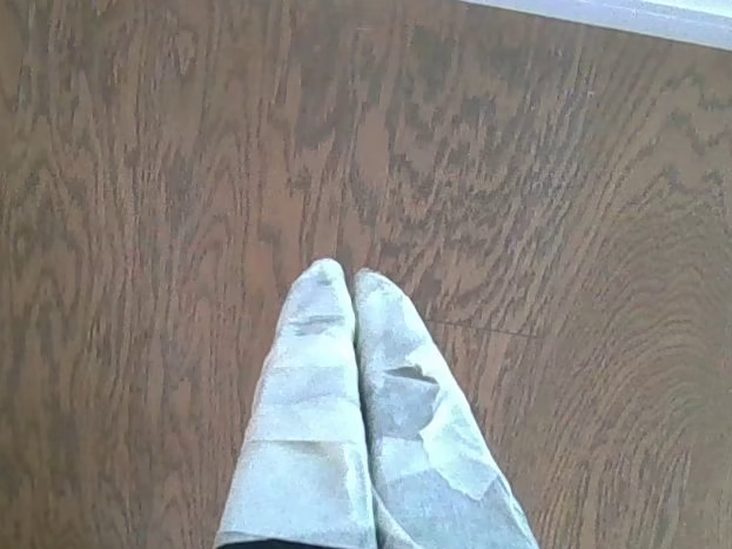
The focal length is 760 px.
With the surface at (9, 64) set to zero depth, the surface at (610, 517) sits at 0.083 m.
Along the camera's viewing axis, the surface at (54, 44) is 0.489 m out.
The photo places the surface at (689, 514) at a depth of 0.578 m.
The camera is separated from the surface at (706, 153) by 0.558 m.
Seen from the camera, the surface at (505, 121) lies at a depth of 0.535 m.
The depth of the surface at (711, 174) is 0.560 m.
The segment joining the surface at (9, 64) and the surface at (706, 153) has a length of 0.477 m.
